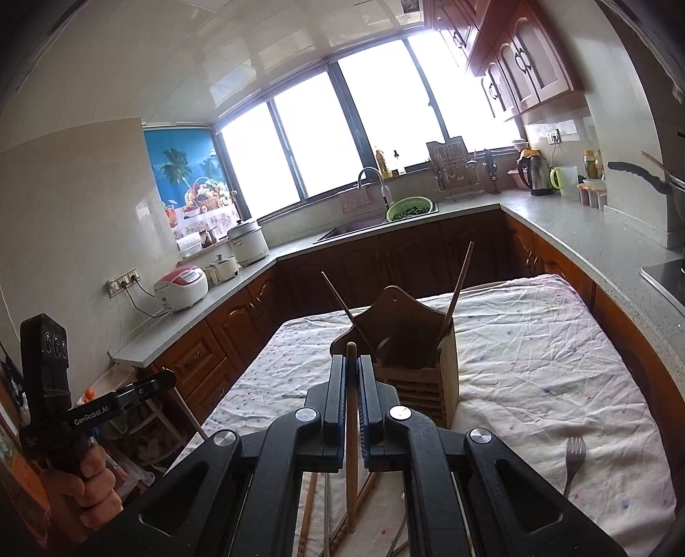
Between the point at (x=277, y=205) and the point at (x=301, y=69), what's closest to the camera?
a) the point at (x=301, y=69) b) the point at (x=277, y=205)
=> a)
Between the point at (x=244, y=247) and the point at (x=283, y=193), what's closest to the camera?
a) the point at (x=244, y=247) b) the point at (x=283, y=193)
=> a)
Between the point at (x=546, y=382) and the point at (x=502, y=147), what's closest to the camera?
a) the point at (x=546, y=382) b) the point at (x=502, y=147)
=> a)
